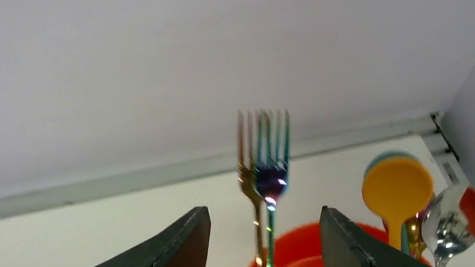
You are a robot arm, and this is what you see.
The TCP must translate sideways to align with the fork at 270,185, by 0.2 in to the right.
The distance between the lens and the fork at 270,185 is 8.8 in.
